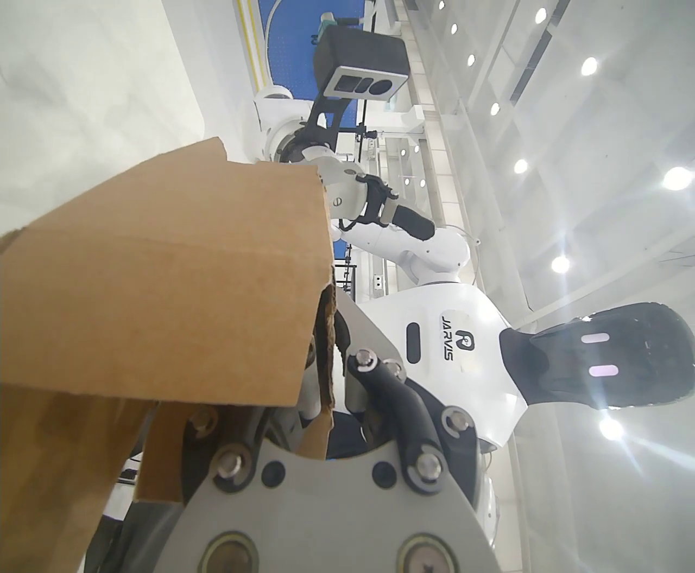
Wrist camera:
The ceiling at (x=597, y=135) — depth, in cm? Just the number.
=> 304.7
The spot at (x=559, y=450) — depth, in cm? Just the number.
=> 318.0
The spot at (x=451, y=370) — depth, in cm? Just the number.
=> 38.6
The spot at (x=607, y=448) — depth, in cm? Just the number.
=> 271.7
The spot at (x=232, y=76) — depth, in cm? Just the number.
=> 206.3
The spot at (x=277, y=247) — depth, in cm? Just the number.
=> 6.3
